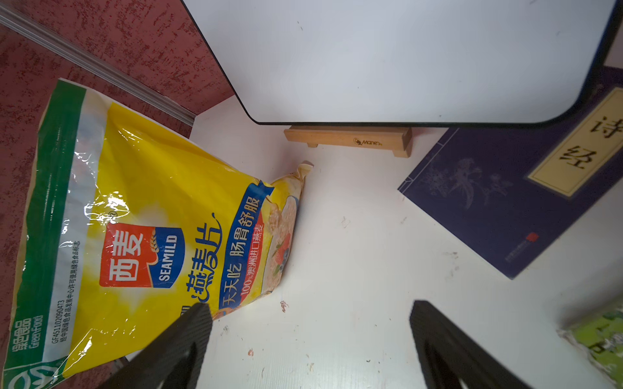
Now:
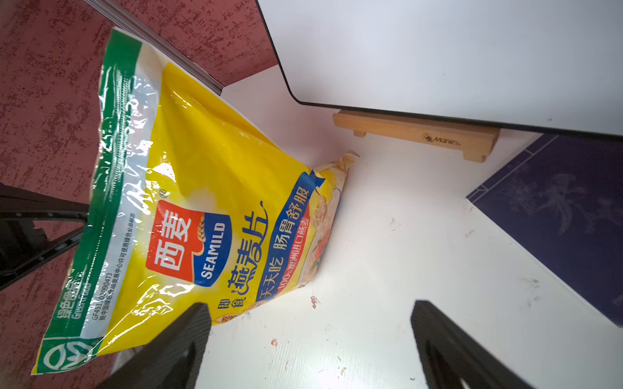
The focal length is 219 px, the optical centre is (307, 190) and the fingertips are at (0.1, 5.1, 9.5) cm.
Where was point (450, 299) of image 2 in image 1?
[393, 281]
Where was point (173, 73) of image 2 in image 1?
[117, 111]
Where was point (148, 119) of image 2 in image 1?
[94, 151]
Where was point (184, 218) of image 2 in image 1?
[136, 234]
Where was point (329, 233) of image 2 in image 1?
[290, 238]
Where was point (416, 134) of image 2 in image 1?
[349, 139]
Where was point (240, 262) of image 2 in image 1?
[195, 268]
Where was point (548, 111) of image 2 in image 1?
[436, 110]
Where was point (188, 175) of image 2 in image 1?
[136, 195]
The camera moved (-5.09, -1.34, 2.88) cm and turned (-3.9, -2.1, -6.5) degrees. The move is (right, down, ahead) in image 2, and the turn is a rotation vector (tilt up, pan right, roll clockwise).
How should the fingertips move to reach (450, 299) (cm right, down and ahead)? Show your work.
Match in image 1: (393, 281)
Lens distortion: small
With the camera's turn undone = (393, 281) rotated by (3.9, 2.1, 6.5) degrees = (390, 275)
Parallax in x = 390 - 450 = -60 px
Pixels from centre = 390 - 307 = 83 px
Depth = (focal length · move right - pixels from centre · move ahead) / parallax = (219 · (-5.09) - 83 · 2.88) / (-60) = (-1114.71 - 239.04) / (-60) = -1353.75 / (-60) = 22.6 cm
Right of the camera ≈ 14.9 cm
Down from the camera ≈ 10.5 cm
From the fingertips = (right, down, depth) - fingertips = (14.9, 10.5, 22.6) - (0.1, 5.1, 9.5) = (14.8, 5.4, 13.1) cm
Is that point where the fingertips would close? no
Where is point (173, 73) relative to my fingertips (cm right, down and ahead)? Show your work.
Match in image 1: (117, 111)
Lens distortion: small
With the camera's turn undone = (117, 111) rotated by (3.9, 2.1, 6.5) degrees = (136, 76)
Parallax in x = 136 - 173 = -37 px
Pixels from centre = 136 - 307 = -171 px
Depth = (focal length · move right - pixels from centre · move ahead) / parallax = (219 · (-5.09) - (-171) · 2.88) / (-37) = (-1114.71 - (-492.48)) / (-37) = -622.23 / (-37) = 16.8 cm
Right of the camera ≈ -10.4 cm
Down from the camera ≈ -8.3 cm
From the fingertips = (right, down, depth) - fingertips = (-10.4, -8.3, 16.8) - (0.1, 5.1, 9.5) = (-10.5, -13.4, 7.3) cm
Is that point where the fingertips would close? no
